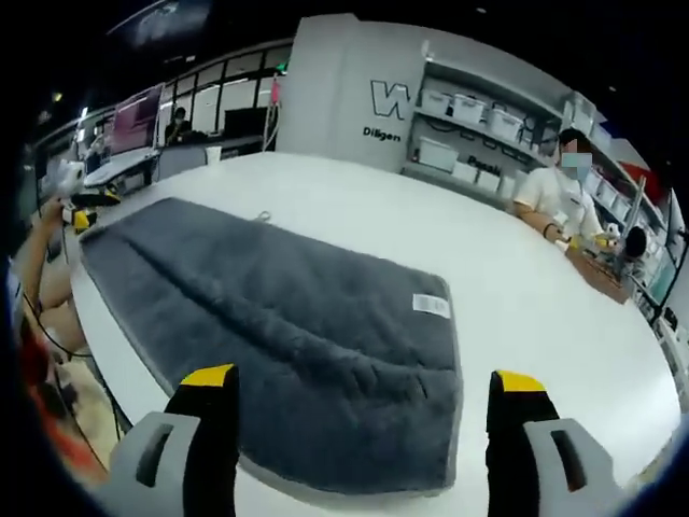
Camera-to-point at 228,93 range, in centimeters?
It's about 283.5 cm away.

The point at 464,159 or the point at 364,303, farther from camera?
The point at 464,159.

In this picture, how far from the camera is the point at 355,191, in centimeters?
Somewhere near 67.5 cm.

